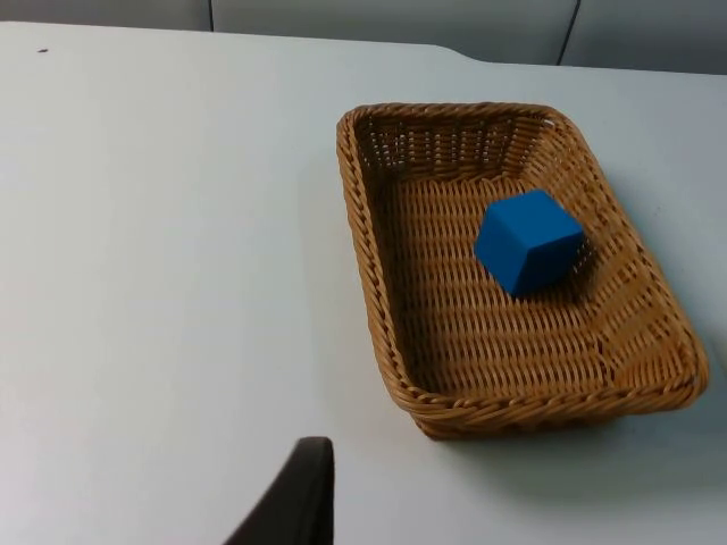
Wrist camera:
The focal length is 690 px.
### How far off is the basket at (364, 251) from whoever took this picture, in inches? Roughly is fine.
18 inches

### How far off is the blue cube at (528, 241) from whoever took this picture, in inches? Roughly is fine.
19 inches

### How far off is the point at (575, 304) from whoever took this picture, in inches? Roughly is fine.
21 inches

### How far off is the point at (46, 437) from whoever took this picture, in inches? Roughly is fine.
17 inches

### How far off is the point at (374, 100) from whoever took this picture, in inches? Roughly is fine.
27 inches

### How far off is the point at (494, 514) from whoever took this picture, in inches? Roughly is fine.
16 inches

